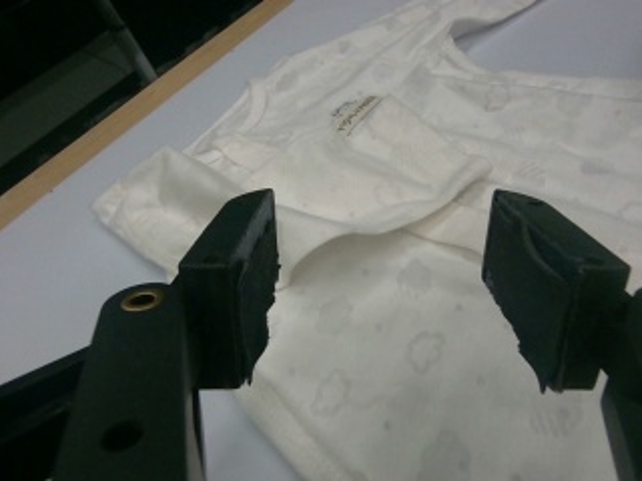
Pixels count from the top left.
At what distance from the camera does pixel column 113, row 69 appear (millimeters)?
Somewhere near 1636 millimeters.
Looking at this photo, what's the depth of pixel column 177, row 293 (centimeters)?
It's about 7.6 centimeters away.
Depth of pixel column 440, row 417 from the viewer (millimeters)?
Maybe 143 millimeters.
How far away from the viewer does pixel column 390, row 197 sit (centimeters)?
Roughly 20.8 centimeters.
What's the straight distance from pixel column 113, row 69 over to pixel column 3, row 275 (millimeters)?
roughly 1604 millimeters
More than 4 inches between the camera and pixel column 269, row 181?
Yes.
